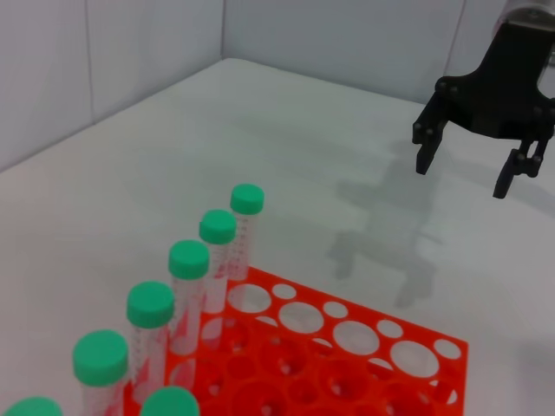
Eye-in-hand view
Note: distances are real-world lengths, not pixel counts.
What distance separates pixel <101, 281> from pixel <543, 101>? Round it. 35 centimetres
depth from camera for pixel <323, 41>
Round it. 89 centimetres
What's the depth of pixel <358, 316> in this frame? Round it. 35 centimetres
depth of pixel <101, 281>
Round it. 42 centimetres
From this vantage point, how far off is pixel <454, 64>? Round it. 85 centimetres
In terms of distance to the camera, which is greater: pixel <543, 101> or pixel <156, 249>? pixel <156, 249>
